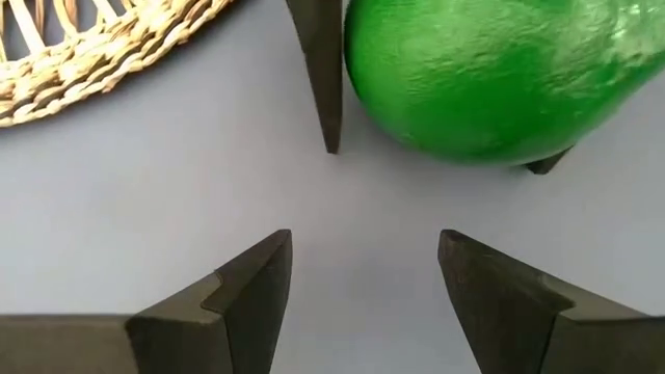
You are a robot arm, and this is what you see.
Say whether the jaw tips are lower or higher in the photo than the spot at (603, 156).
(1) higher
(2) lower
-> (2)
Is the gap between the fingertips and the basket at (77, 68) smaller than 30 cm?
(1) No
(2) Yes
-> (2)
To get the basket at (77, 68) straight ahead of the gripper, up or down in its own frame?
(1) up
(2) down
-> (1)
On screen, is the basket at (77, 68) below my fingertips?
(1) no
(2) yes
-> (1)
